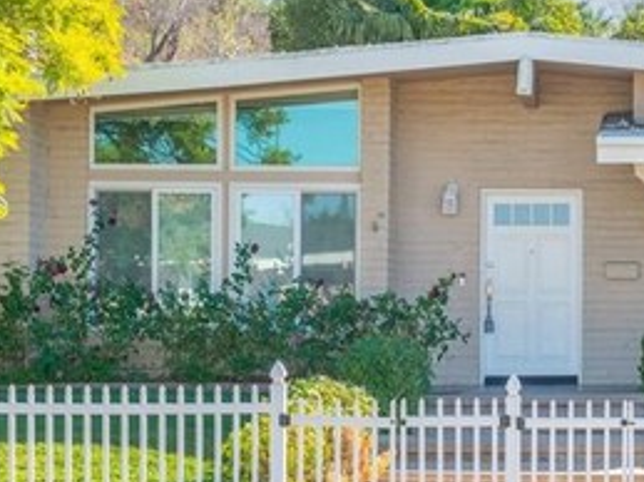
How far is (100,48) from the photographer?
1469 centimetres

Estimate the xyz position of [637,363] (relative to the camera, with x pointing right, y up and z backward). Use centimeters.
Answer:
(389, -152, -1712)

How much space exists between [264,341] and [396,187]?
276 centimetres

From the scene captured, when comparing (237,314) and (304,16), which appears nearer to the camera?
(237,314)

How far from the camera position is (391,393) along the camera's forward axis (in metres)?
13.4

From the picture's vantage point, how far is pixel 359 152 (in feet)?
57.5

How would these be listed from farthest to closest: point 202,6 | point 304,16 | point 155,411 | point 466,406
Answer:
1. point 202,6
2. point 304,16
3. point 466,406
4. point 155,411

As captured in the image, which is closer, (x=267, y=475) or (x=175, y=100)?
(x=267, y=475)

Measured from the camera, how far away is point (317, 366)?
53.1ft

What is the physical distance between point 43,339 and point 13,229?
1.58 meters

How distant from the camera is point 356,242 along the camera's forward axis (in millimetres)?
17473

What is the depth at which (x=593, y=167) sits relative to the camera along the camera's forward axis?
17.4 meters

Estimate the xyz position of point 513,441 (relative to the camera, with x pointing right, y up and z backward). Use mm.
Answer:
(1433, -1506, -10506)

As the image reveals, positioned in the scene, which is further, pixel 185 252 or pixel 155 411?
pixel 185 252

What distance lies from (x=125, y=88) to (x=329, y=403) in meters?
6.94

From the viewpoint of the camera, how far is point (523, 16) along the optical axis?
3962 cm

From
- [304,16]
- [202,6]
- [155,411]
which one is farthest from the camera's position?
[202,6]

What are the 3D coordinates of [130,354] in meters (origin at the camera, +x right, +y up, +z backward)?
(-2.27, -1.36, -17.34)

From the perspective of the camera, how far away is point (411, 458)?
1298 cm

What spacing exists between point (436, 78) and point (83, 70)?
5005 mm

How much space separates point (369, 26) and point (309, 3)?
7292 mm

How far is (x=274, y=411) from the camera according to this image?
35.4ft

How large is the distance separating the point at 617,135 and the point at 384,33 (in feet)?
43.6
